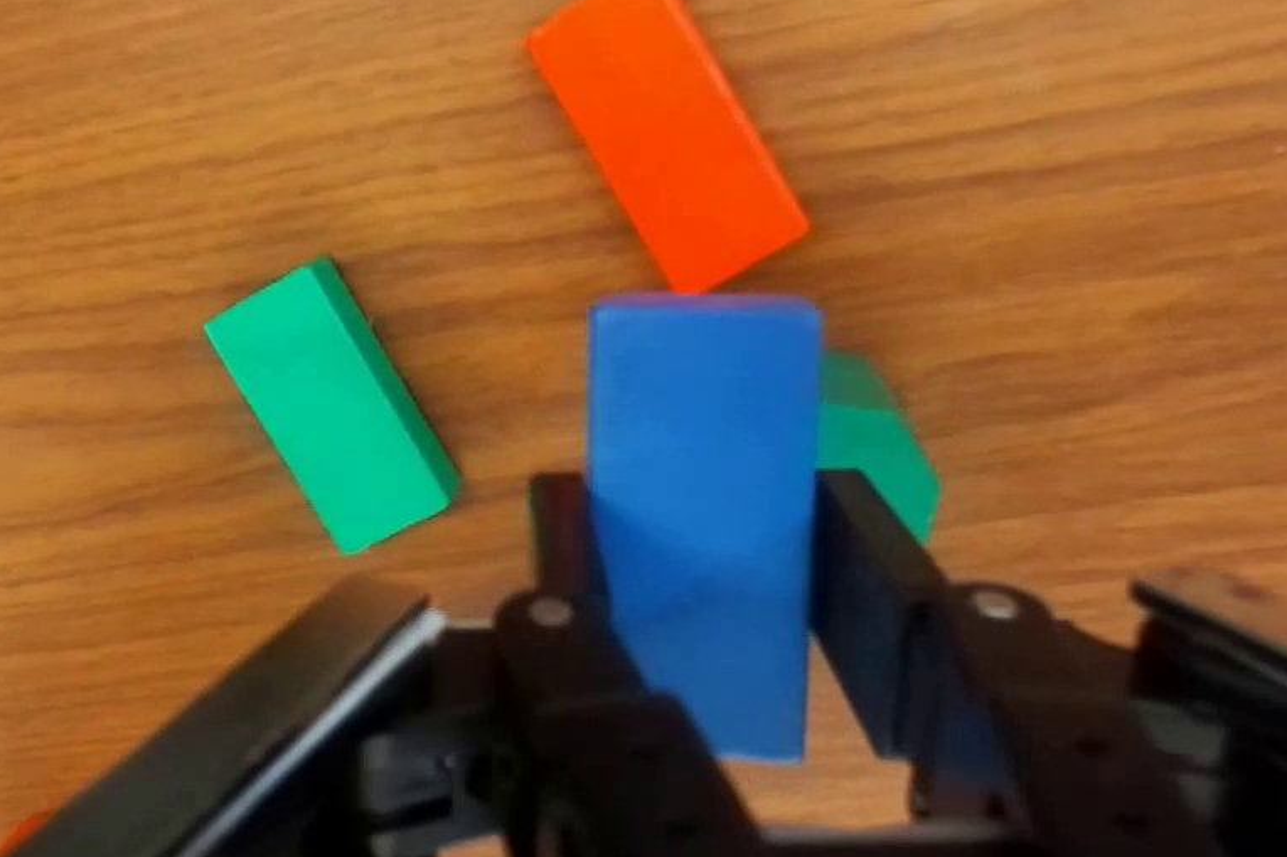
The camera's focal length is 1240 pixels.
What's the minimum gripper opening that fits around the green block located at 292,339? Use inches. Approximately 1.2 inches.
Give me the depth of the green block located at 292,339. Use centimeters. Approximately 26.2 centimeters.
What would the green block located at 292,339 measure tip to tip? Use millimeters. Approximately 60 millimeters.
